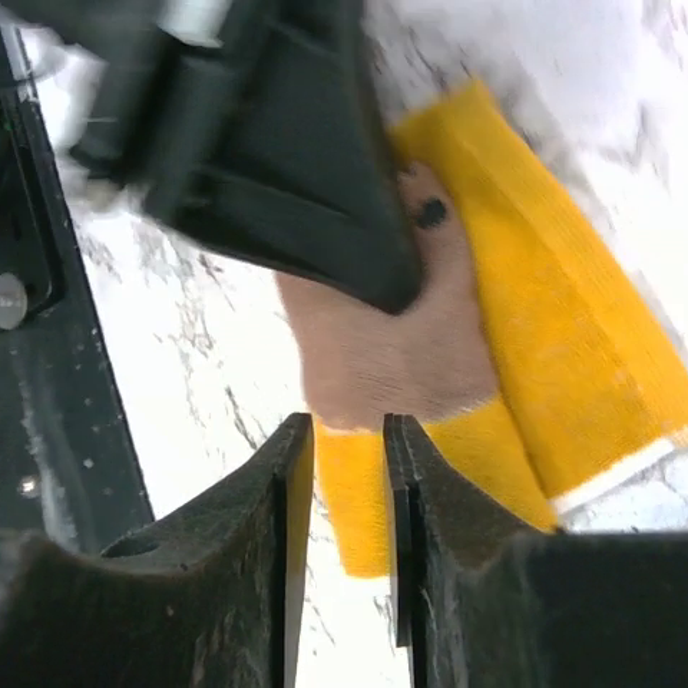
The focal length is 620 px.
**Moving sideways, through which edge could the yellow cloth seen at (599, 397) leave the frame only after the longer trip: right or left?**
Left.

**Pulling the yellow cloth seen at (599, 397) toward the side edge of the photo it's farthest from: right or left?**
Left.

